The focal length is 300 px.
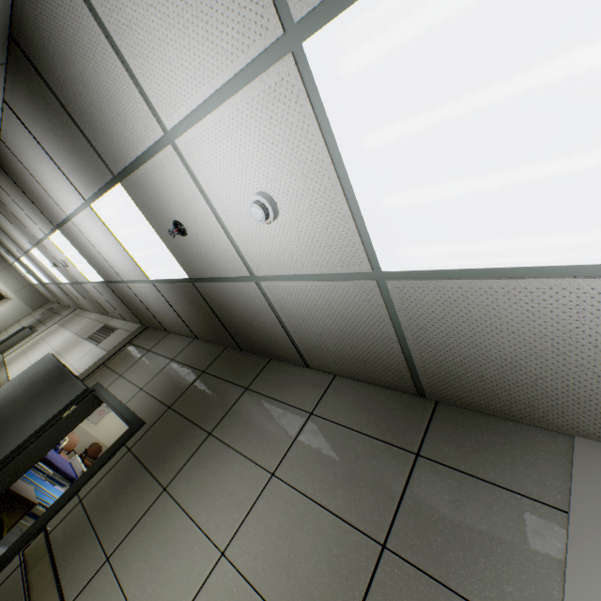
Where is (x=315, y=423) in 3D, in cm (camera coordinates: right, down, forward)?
(11, 90, 220)

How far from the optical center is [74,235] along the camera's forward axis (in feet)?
13.7

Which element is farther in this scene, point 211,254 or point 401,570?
point 211,254

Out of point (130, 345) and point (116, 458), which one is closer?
point (116, 458)

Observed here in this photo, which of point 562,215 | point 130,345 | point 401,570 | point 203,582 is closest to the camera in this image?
point 562,215

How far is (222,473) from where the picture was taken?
86.5 inches

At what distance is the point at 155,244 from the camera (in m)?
2.81

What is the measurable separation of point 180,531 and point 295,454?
887 mm

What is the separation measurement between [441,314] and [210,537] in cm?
191

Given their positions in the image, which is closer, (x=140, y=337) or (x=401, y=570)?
(x=401, y=570)

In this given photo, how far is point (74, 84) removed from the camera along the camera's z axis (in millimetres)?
1908

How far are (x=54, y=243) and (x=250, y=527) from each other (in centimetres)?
573

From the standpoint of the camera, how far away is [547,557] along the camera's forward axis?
1208 millimetres

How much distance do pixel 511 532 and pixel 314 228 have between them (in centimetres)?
164

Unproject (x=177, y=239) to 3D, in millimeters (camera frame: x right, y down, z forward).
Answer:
(-1016, -502, 2490)

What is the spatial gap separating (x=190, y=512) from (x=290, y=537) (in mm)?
815

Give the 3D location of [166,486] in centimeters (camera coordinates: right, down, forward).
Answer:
(-103, 144, 232)

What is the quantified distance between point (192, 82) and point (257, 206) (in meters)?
0.61

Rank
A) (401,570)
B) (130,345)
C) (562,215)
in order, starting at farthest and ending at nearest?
(130,345), (401,570), (562,215)

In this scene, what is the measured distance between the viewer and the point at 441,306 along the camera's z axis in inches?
55.4

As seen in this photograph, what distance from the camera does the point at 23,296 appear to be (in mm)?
13086

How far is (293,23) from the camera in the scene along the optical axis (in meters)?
1.01

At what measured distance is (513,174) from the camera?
93 centimetres
